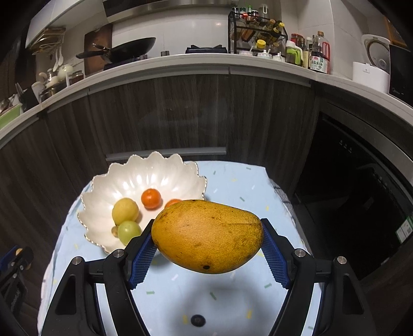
Q: If I'm looking through this camera, how far away is the large yellow-orange mango at (206, 237)?
A: 83 millimetres
Q: Answer this for the image: the surface at (269, 168) closer to the camera than the surface at (73, 204)? (Y/N)
A: N
Q: what depth is the surface at (139, 95) at
A: 506 millimetres
Q: Verify: the surface at (164, 270) has smaller depth from the camera than the surface at (179, 301). (Y/N)
A: N
Q: Is it more than 1000 millimetres from the camera to the surface at (259, 140)? (Y/N)
A: N
Q: I want to know how far the surface at (328, 125) is from the camera.
A: 472 millimetres
